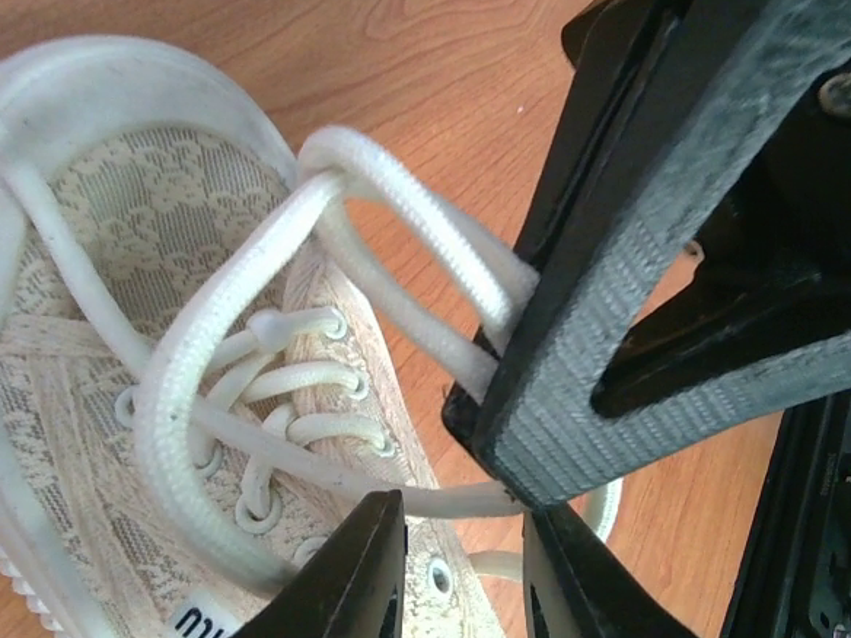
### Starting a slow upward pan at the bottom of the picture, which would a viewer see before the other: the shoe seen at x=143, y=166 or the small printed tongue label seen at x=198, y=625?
The small printed tongue label.

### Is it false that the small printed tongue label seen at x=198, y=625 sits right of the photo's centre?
Yes.

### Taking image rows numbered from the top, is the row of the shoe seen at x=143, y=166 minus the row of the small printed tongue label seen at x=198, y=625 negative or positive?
Negative.

